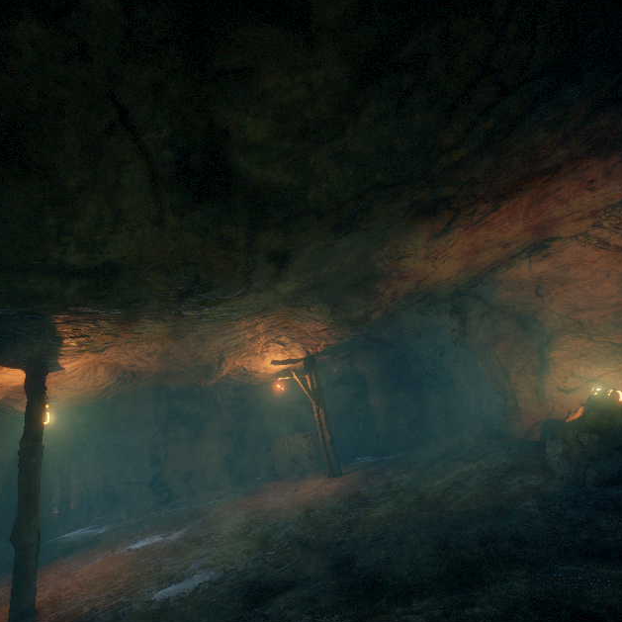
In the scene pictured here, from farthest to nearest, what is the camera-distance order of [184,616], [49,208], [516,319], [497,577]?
[516,319] > [184,616] > [497,577] > [49,208]

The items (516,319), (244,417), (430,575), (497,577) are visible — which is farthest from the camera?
(244,417)

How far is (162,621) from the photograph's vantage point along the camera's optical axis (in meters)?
4.24

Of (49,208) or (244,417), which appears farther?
(244,417)

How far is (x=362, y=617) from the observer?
3272mm

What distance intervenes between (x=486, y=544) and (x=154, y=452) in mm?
20120

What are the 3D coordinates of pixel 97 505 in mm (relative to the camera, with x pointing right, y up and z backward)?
(-14470, -13189, -21400)

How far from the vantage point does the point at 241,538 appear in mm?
7187

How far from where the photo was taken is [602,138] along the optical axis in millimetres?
4858

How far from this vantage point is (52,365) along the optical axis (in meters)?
7.77

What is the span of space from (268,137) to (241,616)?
5.76m

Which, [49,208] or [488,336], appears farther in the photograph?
[488,336]

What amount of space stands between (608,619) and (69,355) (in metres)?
9.46

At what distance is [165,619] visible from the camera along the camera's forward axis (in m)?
4.27

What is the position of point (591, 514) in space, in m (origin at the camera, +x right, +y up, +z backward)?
(3.87, -2.81, -4.37)

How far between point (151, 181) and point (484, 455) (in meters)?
11.0

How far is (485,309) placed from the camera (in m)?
11.3

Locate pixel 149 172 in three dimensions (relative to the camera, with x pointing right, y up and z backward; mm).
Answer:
(-1673, 1439, -3284)

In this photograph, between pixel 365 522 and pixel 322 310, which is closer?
pixel 365 522

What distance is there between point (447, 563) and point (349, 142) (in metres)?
5.27

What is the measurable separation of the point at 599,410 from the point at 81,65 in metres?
9.13

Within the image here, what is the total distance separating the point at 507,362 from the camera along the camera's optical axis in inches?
420

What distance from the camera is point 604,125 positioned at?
441 centimetres
